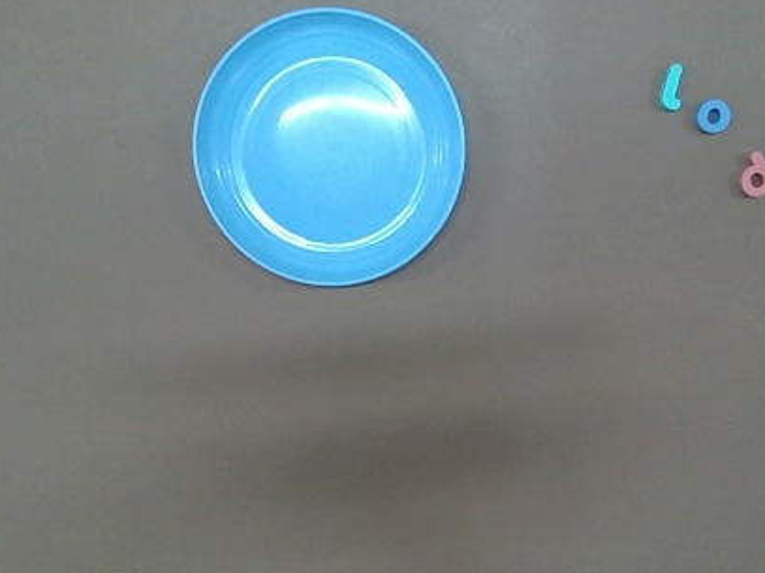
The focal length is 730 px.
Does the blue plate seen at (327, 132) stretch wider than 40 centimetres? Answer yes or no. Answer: No.
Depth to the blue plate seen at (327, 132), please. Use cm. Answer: 54.5 centimetres.
